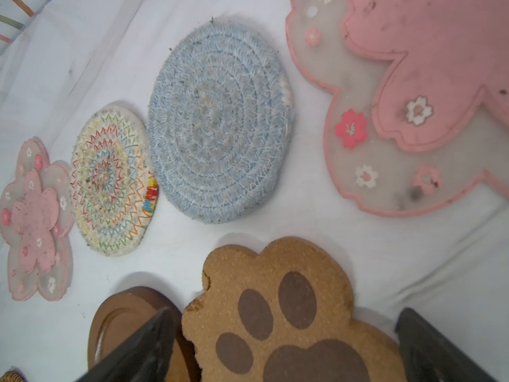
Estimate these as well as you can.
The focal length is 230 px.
gripper advance to level with the brown paw-shaped coaster seen at column 283, row 349 (centimeters) ... 0.6
fingertip-to-pink flower coaster seen at column 35, row 208 lateral offset (centimeters) ... left by 24.7
claw alignment to the brown paw-shaped coaster seen at column 283, row 349 (centimeters) ... right by 0.2, then down by 2.8
the brown disc seen at column 128, row 308 offset from gripper (L/R) (centimeters) ... left by 10.4
the pink flower coaster seen at column 35, row 208 depth along approach from the gripper tips (centimeters) ... 13.9
